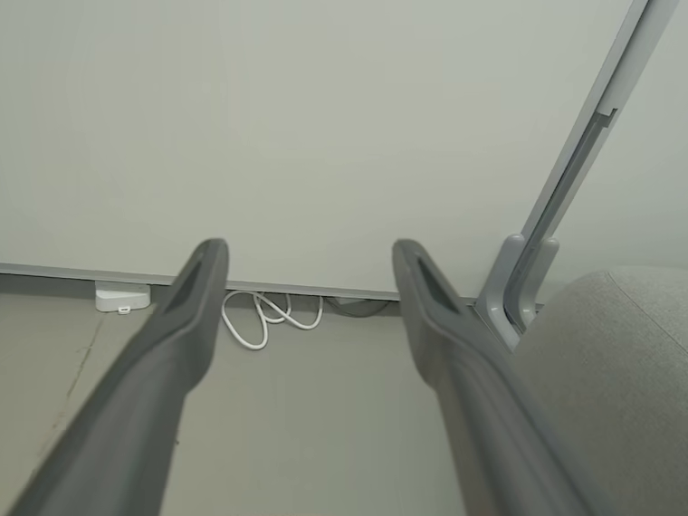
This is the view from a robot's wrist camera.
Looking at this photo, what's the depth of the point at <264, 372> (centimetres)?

The point at <264, 372> sits about 75.0 centimetres away.

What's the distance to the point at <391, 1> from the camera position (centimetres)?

It's about 58.0 centimetres away.

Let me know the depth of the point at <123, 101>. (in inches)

About 23.3 inches.

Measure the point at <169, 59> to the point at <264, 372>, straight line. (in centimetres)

I get 50.7 centimetres.

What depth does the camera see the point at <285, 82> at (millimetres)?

Depth: 618 millimetres.

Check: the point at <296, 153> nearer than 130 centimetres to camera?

yes

